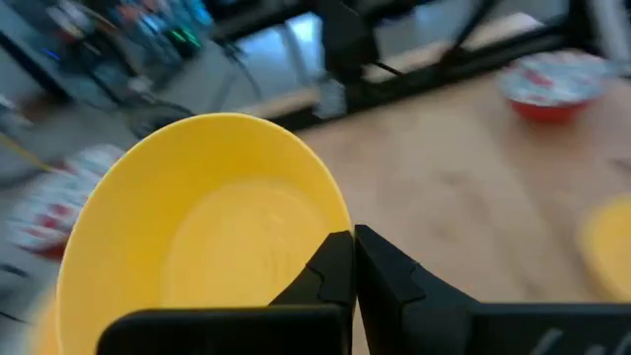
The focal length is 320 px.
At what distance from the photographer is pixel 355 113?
1.955ft

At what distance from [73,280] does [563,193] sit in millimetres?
428

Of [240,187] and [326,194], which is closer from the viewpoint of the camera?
[326,194]

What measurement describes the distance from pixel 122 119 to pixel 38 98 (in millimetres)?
1906

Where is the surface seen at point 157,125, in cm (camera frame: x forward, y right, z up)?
(217.1, -109.9, 37.5)

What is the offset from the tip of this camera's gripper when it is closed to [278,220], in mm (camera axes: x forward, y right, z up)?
(38, -28, 1)

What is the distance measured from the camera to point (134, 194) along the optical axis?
0.147m

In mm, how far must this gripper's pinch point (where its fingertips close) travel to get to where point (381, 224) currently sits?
307

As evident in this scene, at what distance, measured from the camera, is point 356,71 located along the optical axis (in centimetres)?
56.5

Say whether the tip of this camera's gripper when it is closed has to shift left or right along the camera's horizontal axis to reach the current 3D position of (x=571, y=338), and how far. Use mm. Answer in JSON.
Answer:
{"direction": "right", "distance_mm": 19}

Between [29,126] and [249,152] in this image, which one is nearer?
[249,152]

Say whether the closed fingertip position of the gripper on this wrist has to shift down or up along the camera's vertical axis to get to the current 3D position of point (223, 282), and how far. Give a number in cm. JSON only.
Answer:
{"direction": "down", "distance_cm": 2.9}

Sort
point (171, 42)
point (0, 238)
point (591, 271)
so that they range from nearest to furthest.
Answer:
1. point (591, 271)
2. point (0, 238)
3. point (171, 42)

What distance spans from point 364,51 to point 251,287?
1.601 ft

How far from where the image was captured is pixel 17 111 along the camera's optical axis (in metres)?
4.073

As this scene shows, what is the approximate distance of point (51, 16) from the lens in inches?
125.03

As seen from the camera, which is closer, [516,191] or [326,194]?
[326,194]

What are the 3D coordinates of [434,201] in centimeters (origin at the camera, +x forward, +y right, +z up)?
(40.0, 14.6, -2.6)

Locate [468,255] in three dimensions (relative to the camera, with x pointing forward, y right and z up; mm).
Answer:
(336, 159, -80)

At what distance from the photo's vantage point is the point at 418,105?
21.65 inches

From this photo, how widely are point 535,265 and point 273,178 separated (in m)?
0.291

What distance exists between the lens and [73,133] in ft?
12.057

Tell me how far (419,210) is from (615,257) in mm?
184

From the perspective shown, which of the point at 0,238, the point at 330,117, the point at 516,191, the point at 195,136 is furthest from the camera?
the point at 0,238

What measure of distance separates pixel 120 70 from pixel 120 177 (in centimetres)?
431.8

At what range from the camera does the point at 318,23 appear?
0.530 metres

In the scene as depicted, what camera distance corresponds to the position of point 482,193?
1.254 feet
